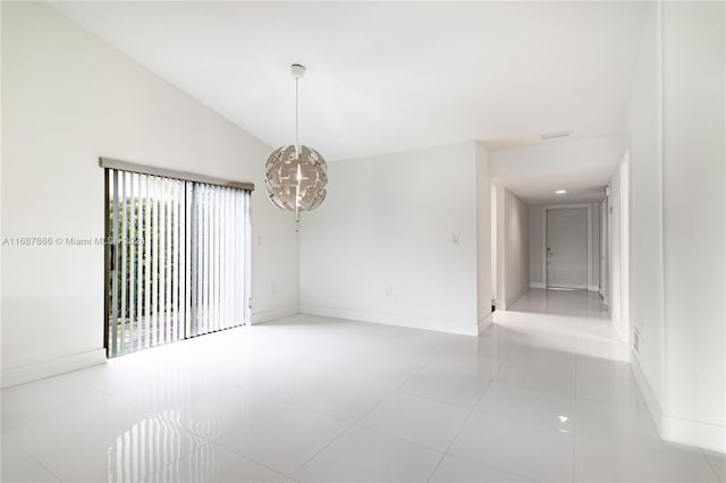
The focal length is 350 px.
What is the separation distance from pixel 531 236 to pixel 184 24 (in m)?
8.85

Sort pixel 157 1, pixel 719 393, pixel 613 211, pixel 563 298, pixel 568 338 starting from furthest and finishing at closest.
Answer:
pixel 563 298 > pixel 613 211 > pixel 568 338 > pixel 157 1 > pixel 719 393

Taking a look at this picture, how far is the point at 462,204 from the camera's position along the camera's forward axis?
462 centimetres

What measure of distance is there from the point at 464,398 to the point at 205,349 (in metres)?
2.88

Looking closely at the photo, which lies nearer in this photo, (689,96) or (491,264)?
(689,96)

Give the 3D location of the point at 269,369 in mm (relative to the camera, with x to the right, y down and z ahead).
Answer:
(-900, 1227, 3330)

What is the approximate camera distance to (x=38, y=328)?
10.2ft

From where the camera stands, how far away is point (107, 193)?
3592mm

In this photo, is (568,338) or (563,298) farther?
(563,298)

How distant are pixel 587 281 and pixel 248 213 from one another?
819cm

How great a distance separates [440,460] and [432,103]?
11.1 feet

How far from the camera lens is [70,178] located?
331 cm

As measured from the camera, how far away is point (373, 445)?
2055 millimetres

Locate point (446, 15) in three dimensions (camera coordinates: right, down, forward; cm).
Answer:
(63, -172, 262)

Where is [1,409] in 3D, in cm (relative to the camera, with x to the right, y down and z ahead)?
(-263, 123, 252)

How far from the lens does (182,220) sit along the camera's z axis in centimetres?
428

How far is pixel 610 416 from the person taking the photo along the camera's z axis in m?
2.38

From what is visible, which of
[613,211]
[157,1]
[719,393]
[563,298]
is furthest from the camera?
[563,298]

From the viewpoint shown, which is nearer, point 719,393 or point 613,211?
point 719,393

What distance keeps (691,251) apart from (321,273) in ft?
15.1

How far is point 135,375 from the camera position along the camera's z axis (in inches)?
125

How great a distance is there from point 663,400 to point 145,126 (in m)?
5.16

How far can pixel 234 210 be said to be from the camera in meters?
4.95
